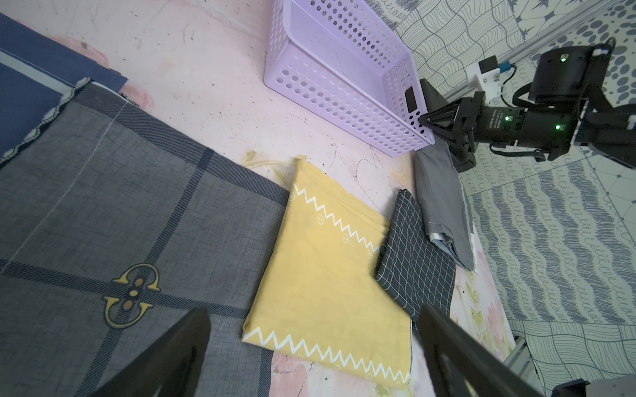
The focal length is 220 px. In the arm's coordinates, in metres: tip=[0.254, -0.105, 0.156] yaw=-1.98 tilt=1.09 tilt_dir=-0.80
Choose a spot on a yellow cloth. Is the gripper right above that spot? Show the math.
Yellow cloth: pixel (325, 316)
Going straight down, the gripper lands at: (225, 321)
Gap right in the image ≈ 0.106 m
Gap up in the image ≈ 0.004 m
Image right, in the arm's axes = (cos(yaw), sin(yaw)) = (cos(-1.98), sin(-1.98)) = (-0.398, -0.917)
Image up, in the arm's axes = (-sin(yaw), cos(yaw)) = (0.917, -0.398)
Move = gap right * image right + gap up * image up = 0.106 * (-0.398, -0.917) + 0.004 * (0.917, -0.398) = (-0.039, -0.099) m
New position = tip + move = (0.254, -0.105) + (-0.039, -0.099) = (0.215, -0.204) m
Length of the move = sqrt((-0.039)^2 + (-0.099)^2) = 0.106 m
Lined up (within 0.02 m)? 0.106 >= 0.02, so no
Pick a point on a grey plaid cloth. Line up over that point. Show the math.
Grey plaid cloth: pixel (416, 268)
Going straight down, the gripper lands at: (225, 321)
Gap right in the image ≈ 0.314 m
Gap up in the image ≈ 0.075 m
Image right, in the arm's axes = (cos(yaw), sin(yaw)) = (cos(-1.98), sin(-1.98)) = (-0.398, -0.917)
Image up, in the arm's axes = (-sin(yaw), cos(yaw)) = (0.917, -0.398)
Move = gap right * image right + gap up * image up = 0.314 * (-0.398, -0.917) + 0.075 * (0.917, -0.398) = (-0.056, -0.318) m
New position = tip + move = (0.254, -0.105) + (-0.056, -0.318) = (0.198, -0.423) m
Length of the move = sqrt((-0.056)^2 + (-0.318)^2) = 0.323 m
Lined up already (within 0.02 m)? 0.323 >= 0.02, so no
